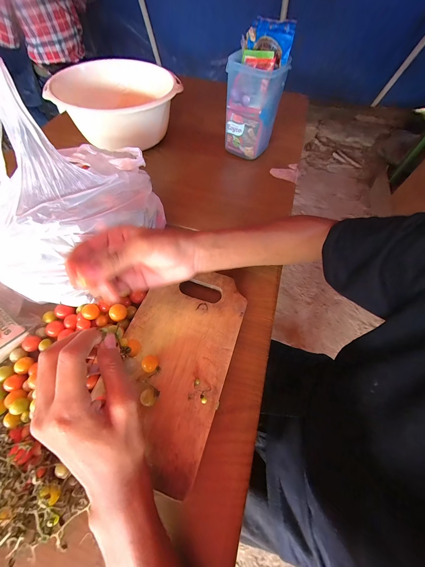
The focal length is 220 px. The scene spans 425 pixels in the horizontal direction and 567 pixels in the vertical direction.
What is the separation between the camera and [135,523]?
6.33 inches

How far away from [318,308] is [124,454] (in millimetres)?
1165

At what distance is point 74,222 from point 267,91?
0.399 m

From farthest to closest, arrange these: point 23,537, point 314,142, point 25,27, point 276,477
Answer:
point 314,142, point 25,27, point 276,477, point 23,537

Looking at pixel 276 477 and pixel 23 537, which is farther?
pixel 276 477

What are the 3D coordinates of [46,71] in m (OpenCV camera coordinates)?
(-0.870, -1.113, 1.163)

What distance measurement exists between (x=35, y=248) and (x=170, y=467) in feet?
0.921

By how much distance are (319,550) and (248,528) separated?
0.307ft

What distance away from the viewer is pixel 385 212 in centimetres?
149.4

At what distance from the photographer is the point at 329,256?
317 mm

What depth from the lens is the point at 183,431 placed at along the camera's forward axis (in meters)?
0.230

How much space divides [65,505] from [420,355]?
1.195ft

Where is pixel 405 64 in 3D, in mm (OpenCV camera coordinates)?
(1494, -1693, 1716)

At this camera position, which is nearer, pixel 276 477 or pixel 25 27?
pixel 276 477

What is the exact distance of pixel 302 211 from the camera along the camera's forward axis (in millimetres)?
1546

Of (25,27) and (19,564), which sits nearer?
(19,564)

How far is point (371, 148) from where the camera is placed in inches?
76.51

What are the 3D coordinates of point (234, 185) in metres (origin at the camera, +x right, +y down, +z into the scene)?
(0.045, -0.196, 0.444)

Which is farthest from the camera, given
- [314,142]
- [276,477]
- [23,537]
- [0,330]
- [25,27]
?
[314,142]

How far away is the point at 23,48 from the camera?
109.0 centimetres

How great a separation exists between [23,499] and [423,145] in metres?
2.086

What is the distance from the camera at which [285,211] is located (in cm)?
40.6

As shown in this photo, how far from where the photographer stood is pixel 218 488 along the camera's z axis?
8.63 inches
